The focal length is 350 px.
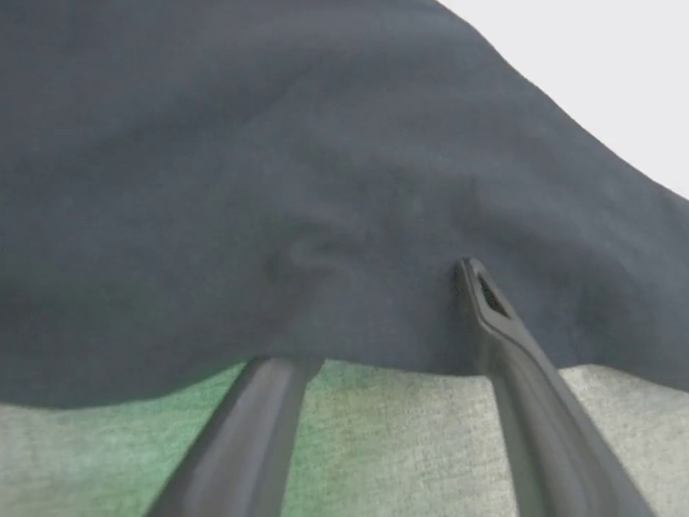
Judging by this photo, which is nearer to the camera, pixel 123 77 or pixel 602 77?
pixel 123 77

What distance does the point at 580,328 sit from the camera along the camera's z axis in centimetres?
11.6

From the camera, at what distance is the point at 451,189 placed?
4.20 inches

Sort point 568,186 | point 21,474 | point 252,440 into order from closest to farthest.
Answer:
point 252,440, point 21,474, point 568,186

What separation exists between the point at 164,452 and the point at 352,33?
12.6 centimetres

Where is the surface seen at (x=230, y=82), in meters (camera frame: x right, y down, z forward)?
(-0.031, -0.049, 0.100)

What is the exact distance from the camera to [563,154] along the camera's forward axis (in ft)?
0.378

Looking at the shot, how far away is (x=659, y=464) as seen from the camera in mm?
122

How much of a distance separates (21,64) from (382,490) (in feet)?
0.500

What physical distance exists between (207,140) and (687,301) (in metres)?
0.173

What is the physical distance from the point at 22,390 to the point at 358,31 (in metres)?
0.129

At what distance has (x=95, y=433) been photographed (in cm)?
9.4

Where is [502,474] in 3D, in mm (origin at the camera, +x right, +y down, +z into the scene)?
(52, 71, 112)

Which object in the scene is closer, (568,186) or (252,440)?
(252,440)

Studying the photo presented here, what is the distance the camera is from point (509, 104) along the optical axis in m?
0.113

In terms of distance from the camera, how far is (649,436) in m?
0.122

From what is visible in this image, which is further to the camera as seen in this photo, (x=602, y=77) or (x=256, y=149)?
(x=602, y=77)

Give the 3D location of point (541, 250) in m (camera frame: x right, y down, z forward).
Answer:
(0.064, -0.002, 0.110)

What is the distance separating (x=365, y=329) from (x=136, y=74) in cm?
9.2

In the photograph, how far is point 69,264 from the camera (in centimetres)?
9.4

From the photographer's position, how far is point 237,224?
10.2 centimetres

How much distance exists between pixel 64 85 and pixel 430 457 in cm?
14.6

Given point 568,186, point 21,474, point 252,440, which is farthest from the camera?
point 568,186
